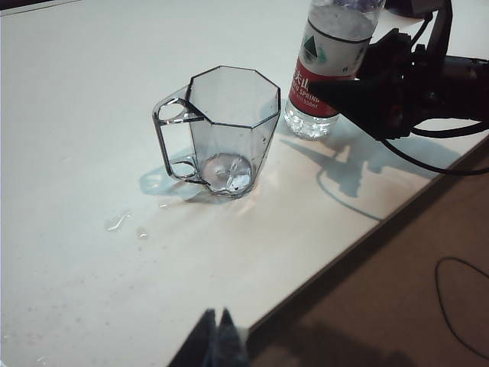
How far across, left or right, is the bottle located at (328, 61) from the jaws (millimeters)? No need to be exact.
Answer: 79 mm right
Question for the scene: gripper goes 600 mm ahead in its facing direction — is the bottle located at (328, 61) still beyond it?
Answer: no
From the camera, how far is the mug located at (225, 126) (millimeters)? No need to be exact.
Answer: 262 mm
